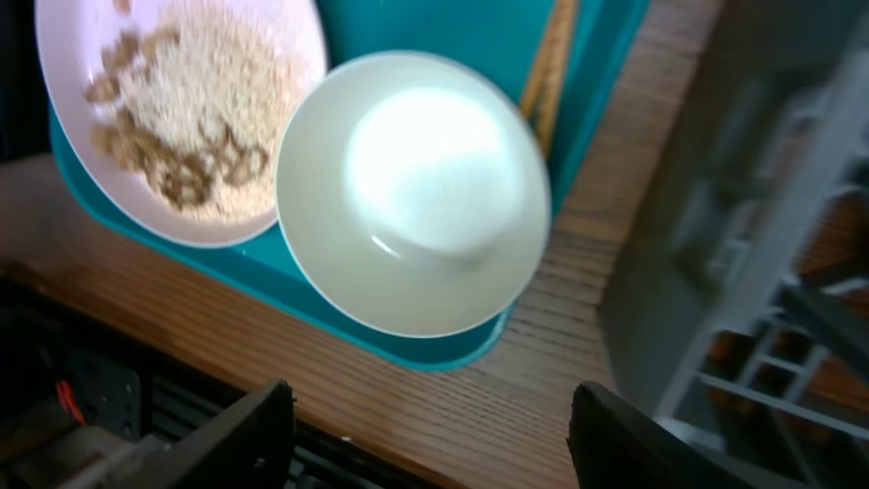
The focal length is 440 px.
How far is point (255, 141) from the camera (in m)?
0.235
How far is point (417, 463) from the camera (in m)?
0.286
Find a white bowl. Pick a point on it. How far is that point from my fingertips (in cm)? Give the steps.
Where the fingertips would meet: at (429, 404), depth: about 9.5 cm
White bowl: at (412, 184), depth: about 21.3 cm
Ahead = object depth - fingertip depth = 21.3 - 9.5 = 11.8 cm
Right of the fingertips: about -0.9 cm
Down from the fingertips: about -6.3 cm
Distance = sqrt(ahead^2 + right^2 + down^2) = sqrt(11.8^2 + (-0.9)^2 + (-6.3)^2) = 13.4 cm
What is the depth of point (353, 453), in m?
0.296
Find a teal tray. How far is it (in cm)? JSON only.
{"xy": [481, 33], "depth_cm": 19.6}
